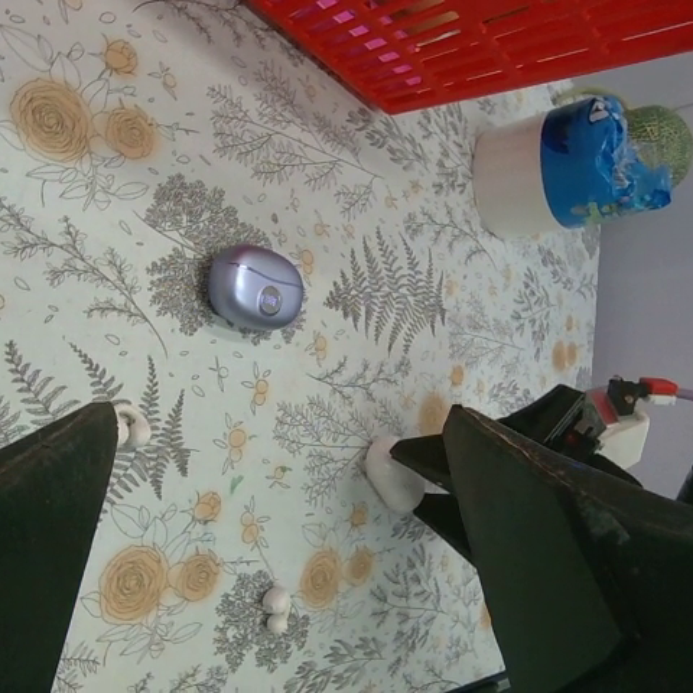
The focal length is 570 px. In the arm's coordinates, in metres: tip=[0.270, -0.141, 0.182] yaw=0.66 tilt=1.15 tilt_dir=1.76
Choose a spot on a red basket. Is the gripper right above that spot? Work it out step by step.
Red basket: at (410, 54)
Spot straight below the gripper: (36, 407)
Gap right in the image ≈ 0.194 m
Gap up in the image ≈ 0.223 m
Image right, in the arm's axes = (cos(yaw), sin(yaw)) = (cos(0.66), sin(0.66)) = (0.790, 0.613)
Image up, in the arm's axes = (-sin(yaw), cos(yaw)) = (-0.613, 0.790)
Move = gap right × image right + gap up × image up = 0.194 × (0.790, 0.613) + 0.223 × (-0.613, 0.790) = (0.017, 0.295) m
Goal = tip + move = (0.270, -0.141) + (0.017, 0.295) = (0.287, 0.154) m
Distance to move = √(0.017² + 0.295²) = 0.295 m
Lined up (within 0.02 m)? 0.295 ≥ 0.02, so no
